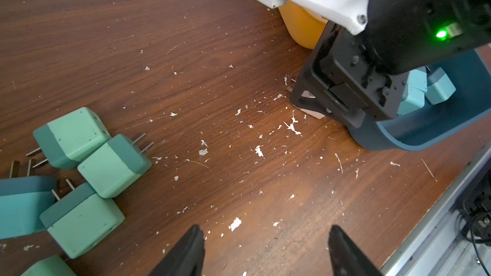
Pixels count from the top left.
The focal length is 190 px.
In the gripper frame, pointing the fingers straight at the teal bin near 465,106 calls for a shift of 32.5 cm to the right and 3.3 cm down.
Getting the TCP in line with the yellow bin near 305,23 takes 5.8 cm to the right and 7.9 cm up.
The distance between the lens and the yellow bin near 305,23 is 26.2 cm.
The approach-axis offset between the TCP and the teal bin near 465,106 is 22.2 cm.
